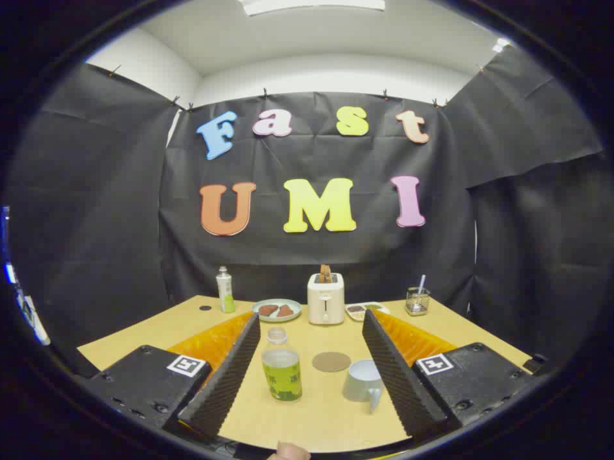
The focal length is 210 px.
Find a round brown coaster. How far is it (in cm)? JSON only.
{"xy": [331, 362], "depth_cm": 41.0}
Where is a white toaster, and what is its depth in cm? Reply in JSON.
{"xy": [325, 298], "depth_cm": 65.9}
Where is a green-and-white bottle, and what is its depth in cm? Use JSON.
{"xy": [225, 291], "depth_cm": 73.9}
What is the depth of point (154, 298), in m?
0.81
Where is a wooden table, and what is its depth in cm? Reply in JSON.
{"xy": [165, 327], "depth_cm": 46.9}
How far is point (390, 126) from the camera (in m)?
1.04
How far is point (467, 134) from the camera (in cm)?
84.7
